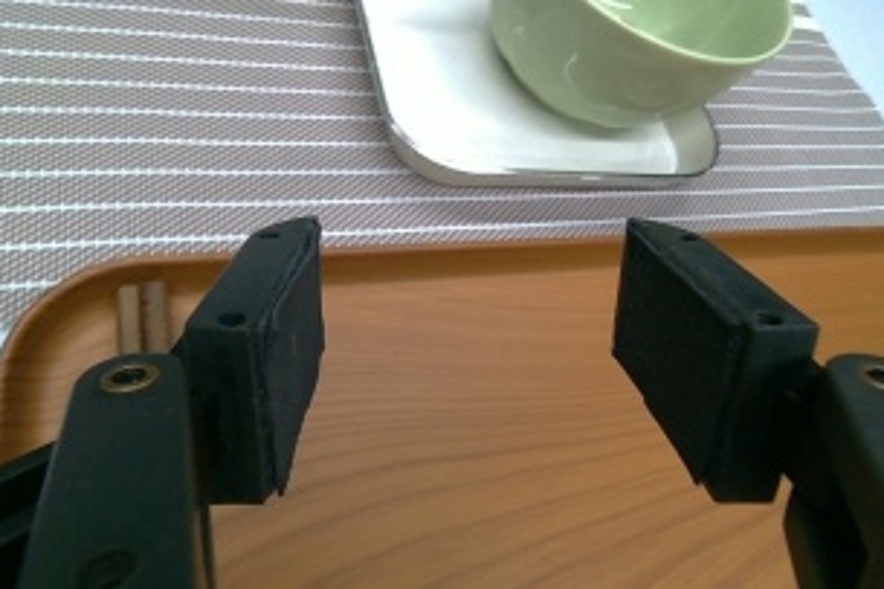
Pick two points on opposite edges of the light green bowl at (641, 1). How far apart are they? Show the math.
True span ≈ 11.3 cm
Opposite edges: (491, 23), (789, 23)
Apparent span = 789 - 491 = 298 px
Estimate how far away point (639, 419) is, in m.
0.203
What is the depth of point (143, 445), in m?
0.062
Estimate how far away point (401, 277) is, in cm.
20.2
